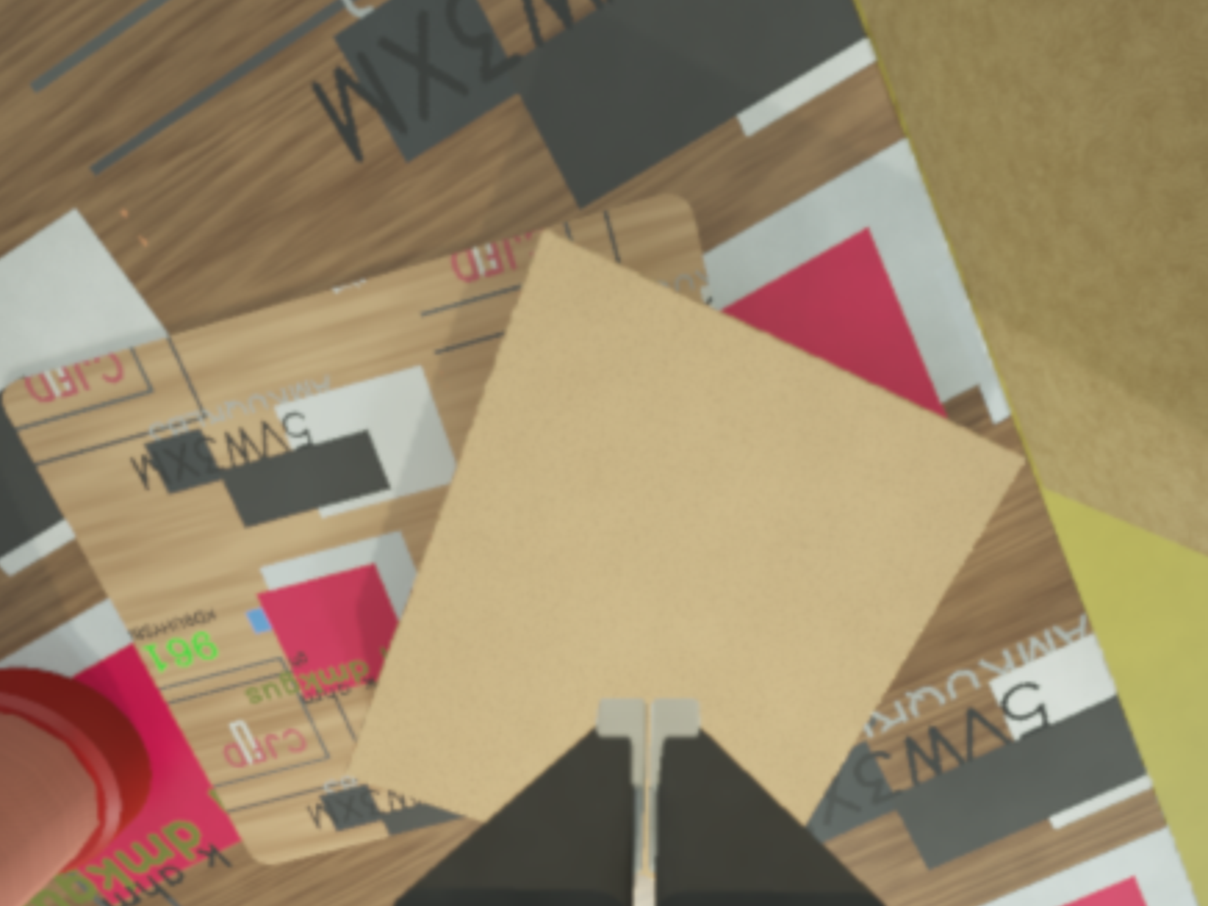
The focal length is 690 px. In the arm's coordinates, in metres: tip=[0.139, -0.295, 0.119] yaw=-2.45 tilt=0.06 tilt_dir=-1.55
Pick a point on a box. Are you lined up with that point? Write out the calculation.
Box: pixel (669, 547)
Where the gripper would land: (645, 562)
Error right in the image ≈ 0.008 m
Error up in the image ≈ 0.005 m
Image right, in the arm's axes = (cos(yaw), sin(yaw)) = (cos(-2.45), sin(-2.45)) = (-0.770, -0.638)
Image up, in the arm's axes = (-sin(yaw), cos(yaw)) = (0.638, -0.770)
Move = error right × image right + error up × image up = 0.008 × (-0.770, -0.638) + 0.005 × (0.638, -0.770) = (-0.003, -0.009) m
Target = tip + move = (0.139, -0.295) + (-0.003, -0.009) = (0.136, -0.304) m
Distance to move = √((-0.003)² + (-0.009)²) = 0.009 m
Lined up (within 0.02 m)? 0.009 < 0.02, so yes
